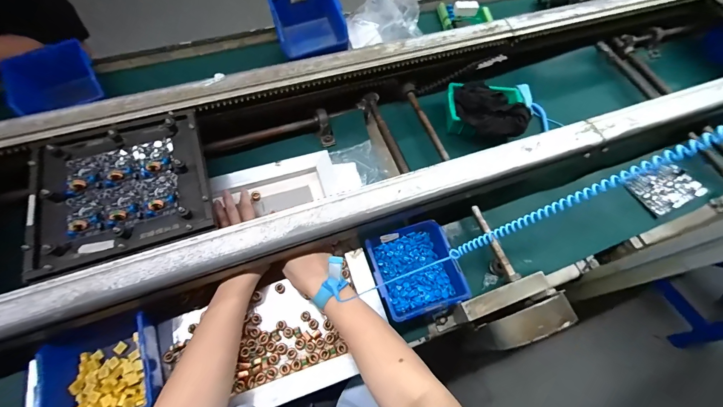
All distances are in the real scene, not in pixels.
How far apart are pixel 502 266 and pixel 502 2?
0.65m

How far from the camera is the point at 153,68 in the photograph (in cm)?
64.9

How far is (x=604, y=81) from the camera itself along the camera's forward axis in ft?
2.42

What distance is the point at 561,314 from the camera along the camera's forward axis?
0.44 meters

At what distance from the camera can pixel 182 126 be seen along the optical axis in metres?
0.49

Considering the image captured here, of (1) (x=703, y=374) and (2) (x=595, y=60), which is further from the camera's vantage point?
(1) (x=703, y=374)

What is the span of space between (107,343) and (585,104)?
99.8 centimetres

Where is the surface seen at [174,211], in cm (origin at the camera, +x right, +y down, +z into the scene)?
(-25.6, 1.1, 43.7)

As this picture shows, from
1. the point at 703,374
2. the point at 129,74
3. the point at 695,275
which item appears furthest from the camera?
the point at 695,275

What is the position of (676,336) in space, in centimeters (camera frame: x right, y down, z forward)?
(108.6, 46.0, 110.3)

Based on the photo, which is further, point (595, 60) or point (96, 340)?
point (595, 60)

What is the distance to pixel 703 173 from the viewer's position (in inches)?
25.20

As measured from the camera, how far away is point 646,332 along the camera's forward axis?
1115mm

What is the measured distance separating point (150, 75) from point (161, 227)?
0.40 meters

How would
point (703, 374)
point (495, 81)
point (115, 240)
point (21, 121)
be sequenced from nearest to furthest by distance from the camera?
point (115, 240), point (21, 121), point (495, 81), point (703, 374)

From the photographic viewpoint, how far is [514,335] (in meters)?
0.45

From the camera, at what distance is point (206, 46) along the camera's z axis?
643 millimetres

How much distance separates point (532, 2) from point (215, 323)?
0.95 m

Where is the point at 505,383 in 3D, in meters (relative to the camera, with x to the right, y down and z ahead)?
(0.464, 0.579, 1.029)

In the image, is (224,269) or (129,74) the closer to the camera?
(224,269)

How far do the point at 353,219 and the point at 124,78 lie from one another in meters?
0.55

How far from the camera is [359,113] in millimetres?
630

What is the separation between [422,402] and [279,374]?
0.708 ft
